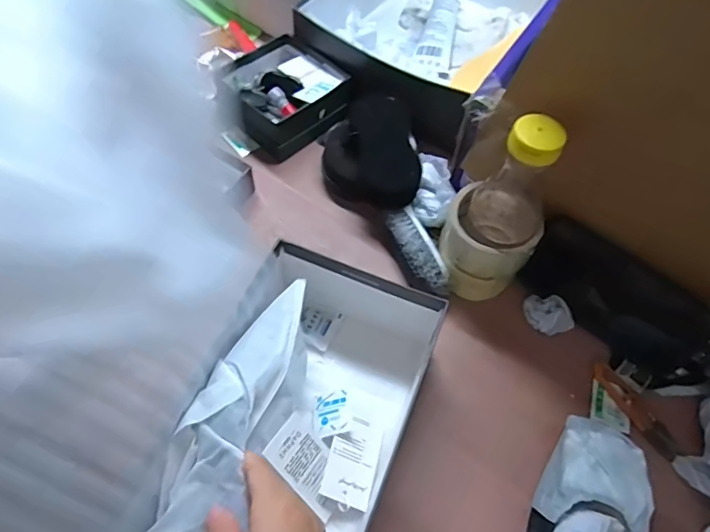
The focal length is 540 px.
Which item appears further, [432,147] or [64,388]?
[432,147]

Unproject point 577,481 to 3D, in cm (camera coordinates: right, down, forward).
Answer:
(16.9, 16.4, 40.9)

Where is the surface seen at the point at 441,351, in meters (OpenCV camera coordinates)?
(0.084, 0.083, 0.520)

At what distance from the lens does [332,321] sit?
0.517 meters

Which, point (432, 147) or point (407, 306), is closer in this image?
point (407, 306)

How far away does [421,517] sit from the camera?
0.434 metres

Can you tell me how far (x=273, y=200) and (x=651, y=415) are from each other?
432mm

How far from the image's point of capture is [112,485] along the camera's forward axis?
1.148ft

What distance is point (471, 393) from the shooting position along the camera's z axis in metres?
0.500

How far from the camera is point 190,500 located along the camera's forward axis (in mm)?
363

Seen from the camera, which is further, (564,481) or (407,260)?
(407,260)

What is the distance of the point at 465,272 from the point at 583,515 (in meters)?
0.225

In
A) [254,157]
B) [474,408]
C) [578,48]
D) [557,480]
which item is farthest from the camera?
[254,157]

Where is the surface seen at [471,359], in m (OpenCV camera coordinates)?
(0.113, 0.090, 0.518)

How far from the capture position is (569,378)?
50.4 cm

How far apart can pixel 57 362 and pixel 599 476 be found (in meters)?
0.389

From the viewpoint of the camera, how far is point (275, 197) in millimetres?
605

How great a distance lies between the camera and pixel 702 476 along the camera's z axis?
1.493 ft

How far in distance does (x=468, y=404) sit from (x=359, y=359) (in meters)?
0.108

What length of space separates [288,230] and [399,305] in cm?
15.1

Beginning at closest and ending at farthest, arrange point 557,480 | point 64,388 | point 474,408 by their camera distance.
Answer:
point 64,388
point 557,480
point 474,408

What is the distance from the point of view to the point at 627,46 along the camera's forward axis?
358 millimetres

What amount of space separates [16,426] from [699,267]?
522mm
